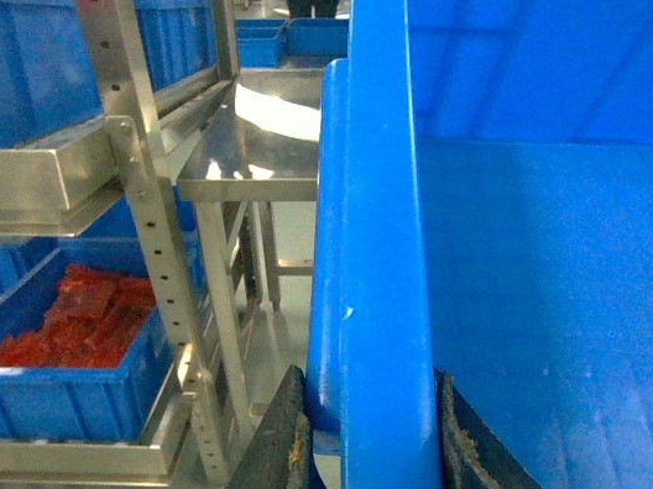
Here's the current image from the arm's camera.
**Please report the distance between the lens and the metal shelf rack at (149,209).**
The depth is 704 millimetres.

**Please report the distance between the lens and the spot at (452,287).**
The depth is 245 millimetres.

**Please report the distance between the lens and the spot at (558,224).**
The depth is 280 millimetres.

